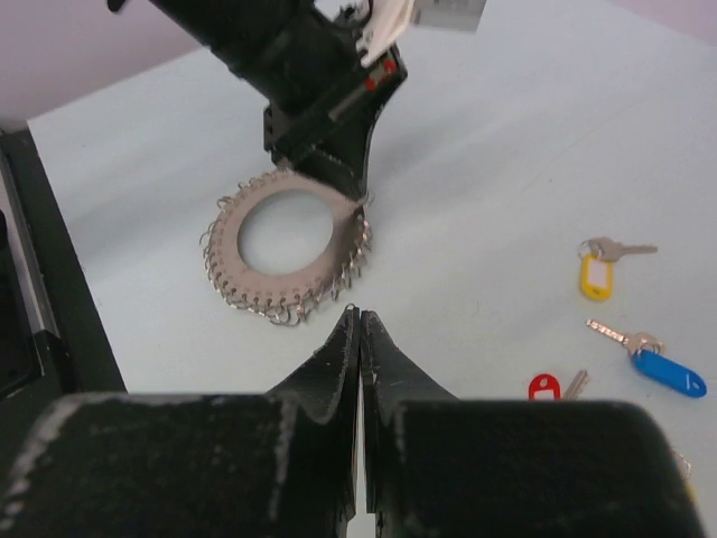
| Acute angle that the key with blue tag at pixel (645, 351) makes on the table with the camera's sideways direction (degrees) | 54 |
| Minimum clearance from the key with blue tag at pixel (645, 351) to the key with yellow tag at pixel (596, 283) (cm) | 2.1 |
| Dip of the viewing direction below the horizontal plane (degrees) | 56 |
